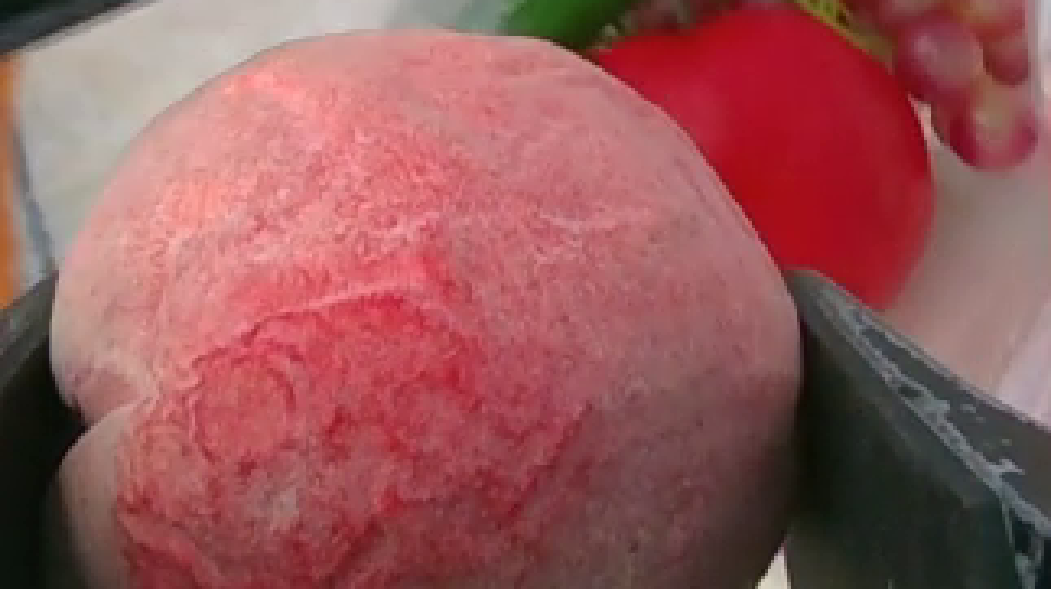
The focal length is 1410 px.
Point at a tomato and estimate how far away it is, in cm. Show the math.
Location: (795, 131)
Edge pixels: (700, 20), (917, 258)
Apparent size = sqrt((917 - 700)^2 + (258 - 20)^2) = 322 px
Real size: about 6.7 cm
Distance from the camera = focal length * real size / apparent size = 1410 * 6.7 / 322 = 29.3 cm
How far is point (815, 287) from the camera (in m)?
0.137
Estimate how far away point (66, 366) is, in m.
0.115
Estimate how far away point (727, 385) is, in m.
0.115
